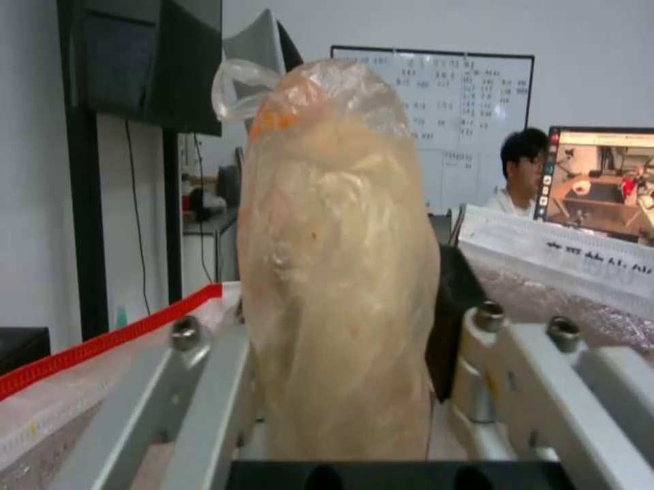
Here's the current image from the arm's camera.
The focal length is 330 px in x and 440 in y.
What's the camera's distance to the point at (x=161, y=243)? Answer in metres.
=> 1.341
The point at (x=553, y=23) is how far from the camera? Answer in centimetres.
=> 260.6
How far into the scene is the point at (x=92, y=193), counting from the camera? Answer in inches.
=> 28.8
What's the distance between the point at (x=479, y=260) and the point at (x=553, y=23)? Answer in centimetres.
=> 316.3
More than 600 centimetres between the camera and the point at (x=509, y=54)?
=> No.
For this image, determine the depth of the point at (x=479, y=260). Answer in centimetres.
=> 26.3
